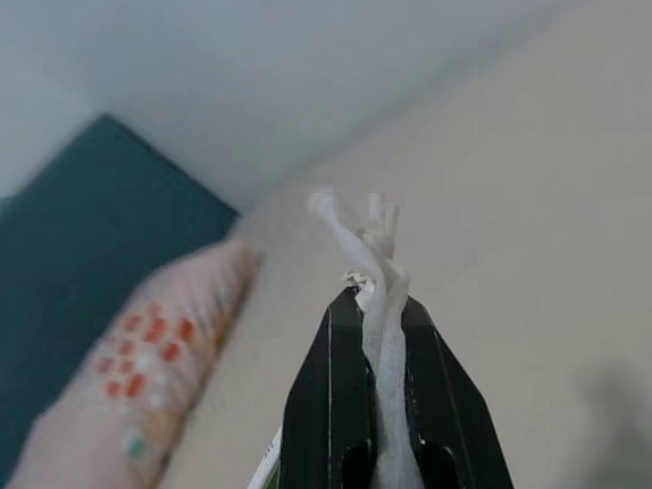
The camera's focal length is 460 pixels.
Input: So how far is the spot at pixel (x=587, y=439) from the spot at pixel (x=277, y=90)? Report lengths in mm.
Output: 820
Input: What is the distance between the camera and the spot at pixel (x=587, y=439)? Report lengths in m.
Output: 0.229
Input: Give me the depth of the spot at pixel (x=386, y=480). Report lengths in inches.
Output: 2.5
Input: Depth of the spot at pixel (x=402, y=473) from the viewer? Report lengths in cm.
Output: 6.4
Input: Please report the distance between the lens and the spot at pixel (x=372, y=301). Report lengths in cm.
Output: 8.9
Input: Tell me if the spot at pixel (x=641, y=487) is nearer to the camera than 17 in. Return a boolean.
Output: true
